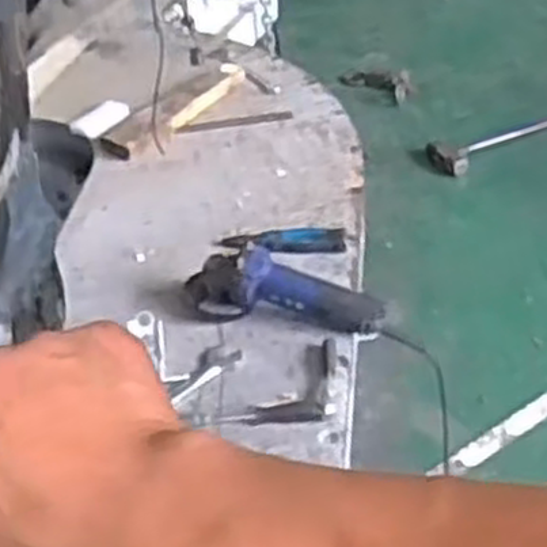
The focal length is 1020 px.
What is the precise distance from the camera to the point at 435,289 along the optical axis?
2355mm

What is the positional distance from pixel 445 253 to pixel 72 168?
2.993ft

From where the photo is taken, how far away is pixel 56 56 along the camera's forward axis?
4.594 ft

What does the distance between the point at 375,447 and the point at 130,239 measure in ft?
2.264

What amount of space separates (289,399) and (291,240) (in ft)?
1.185

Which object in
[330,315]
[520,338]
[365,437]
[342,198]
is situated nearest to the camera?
[330,315]

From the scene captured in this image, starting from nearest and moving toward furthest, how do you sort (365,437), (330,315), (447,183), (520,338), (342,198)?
(330,315) < (342,198) < (365,437) < (520,338) < (447,183)

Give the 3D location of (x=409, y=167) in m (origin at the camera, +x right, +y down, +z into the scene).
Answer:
(0.381, -0.297, 2.841)

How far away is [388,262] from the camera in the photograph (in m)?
2.489

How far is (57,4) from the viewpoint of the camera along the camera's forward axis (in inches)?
58.77

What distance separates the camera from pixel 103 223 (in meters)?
1.696

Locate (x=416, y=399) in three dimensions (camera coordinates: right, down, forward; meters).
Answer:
(0.288, 0.254, 2.056)

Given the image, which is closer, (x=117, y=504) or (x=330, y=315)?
(x=117, y=504)

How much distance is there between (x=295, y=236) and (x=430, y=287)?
0.805m

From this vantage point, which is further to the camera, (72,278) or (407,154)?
(407,154)

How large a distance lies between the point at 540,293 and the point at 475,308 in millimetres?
155

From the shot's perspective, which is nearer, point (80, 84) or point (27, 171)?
point (27, 171)

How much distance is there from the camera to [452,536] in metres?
0.310

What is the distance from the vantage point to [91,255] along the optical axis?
64.03 inches

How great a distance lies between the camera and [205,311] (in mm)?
1469

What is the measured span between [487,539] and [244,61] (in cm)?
198.6

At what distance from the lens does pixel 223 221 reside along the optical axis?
5.649 feet

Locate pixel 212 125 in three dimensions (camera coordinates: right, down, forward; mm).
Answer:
(-123, -297, 2033)
